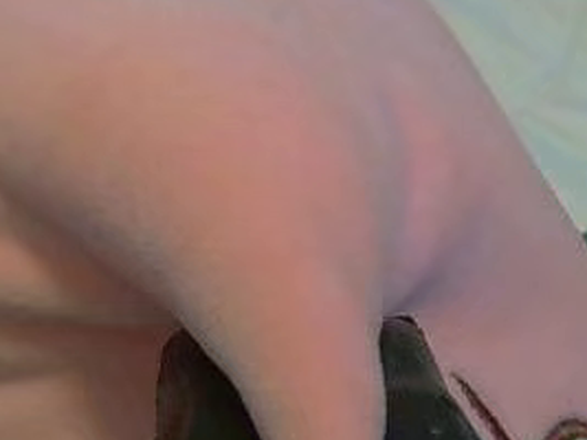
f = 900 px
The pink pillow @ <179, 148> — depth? 8.0 centimeters
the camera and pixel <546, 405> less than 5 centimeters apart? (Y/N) N
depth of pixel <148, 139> 8.2 centimeters
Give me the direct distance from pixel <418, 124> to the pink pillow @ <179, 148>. 4.1 centimeters
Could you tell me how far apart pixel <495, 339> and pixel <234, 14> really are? 5.5 centimeters
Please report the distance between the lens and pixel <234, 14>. 9.9 centimeters
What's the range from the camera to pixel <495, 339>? 12.2 centimeters
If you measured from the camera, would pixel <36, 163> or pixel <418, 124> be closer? Pixel <36, 163>
